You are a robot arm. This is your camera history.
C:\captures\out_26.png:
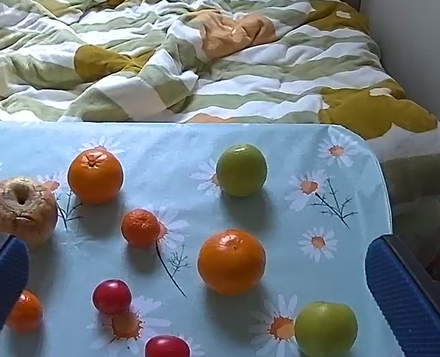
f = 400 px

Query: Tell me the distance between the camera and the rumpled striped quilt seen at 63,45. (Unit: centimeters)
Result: 84.6
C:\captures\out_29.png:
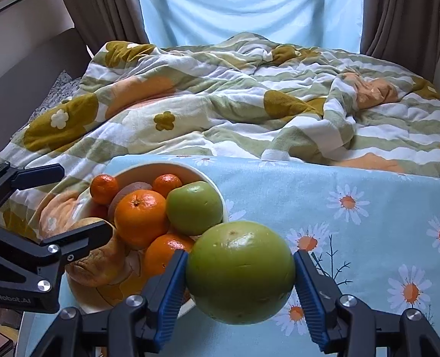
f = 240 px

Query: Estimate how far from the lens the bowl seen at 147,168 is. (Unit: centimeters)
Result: 28.9
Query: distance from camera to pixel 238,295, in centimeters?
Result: 8.9
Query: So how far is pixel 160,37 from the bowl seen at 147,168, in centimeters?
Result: 142.2
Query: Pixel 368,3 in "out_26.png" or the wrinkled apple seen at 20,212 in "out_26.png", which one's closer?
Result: wrinkled apple seen at 20,212 in "out_26.png"
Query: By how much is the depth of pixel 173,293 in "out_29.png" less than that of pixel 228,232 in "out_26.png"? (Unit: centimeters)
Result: 26.0
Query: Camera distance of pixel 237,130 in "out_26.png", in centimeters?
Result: 50.0
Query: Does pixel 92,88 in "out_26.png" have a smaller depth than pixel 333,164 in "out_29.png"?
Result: no
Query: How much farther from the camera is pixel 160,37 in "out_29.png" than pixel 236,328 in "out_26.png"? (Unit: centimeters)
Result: 99.1
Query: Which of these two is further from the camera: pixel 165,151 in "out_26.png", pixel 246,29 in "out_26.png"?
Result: pixel 246,29 in "out_26.png"
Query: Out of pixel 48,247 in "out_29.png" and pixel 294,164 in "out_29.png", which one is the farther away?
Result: pixel 294,164 in "out_29.png"
